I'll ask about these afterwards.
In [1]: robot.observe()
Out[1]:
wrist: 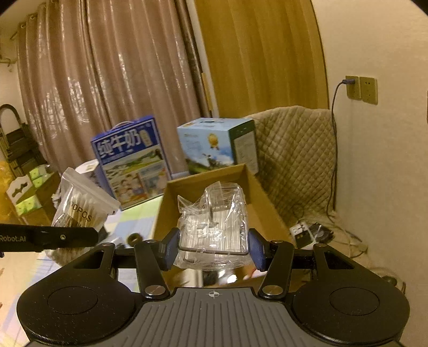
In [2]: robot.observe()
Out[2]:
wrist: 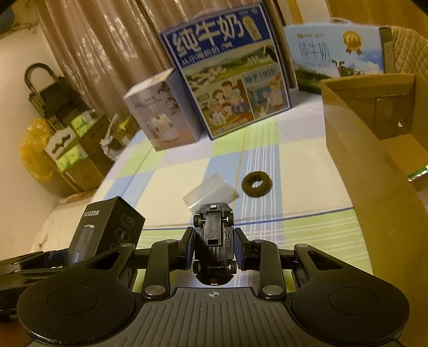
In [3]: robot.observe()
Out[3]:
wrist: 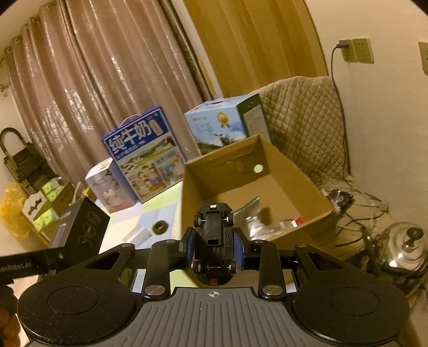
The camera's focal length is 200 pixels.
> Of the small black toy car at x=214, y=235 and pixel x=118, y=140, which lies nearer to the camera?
The small black toy car at x=214, y=235.
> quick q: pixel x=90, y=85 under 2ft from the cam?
No.
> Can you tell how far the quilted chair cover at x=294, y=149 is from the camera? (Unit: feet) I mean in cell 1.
Roughly 2.5ft.
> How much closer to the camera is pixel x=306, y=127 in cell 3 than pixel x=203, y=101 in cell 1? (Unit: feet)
2.3ft.
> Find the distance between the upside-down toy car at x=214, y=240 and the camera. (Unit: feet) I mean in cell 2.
Roughly 0.4ft.
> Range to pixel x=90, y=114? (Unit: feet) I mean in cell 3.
Roughly 4.8ft.
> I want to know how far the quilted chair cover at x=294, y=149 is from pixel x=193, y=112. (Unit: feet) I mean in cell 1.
Roughly 3.1ft.
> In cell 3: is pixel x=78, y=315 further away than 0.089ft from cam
Yes.
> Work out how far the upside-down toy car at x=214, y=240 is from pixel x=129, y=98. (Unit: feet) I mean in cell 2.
Roughly 1.4ft.
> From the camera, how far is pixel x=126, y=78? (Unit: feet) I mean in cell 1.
Roughly 4.4ft.
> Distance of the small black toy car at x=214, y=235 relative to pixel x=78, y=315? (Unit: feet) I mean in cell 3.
Roughly 0.3ft.
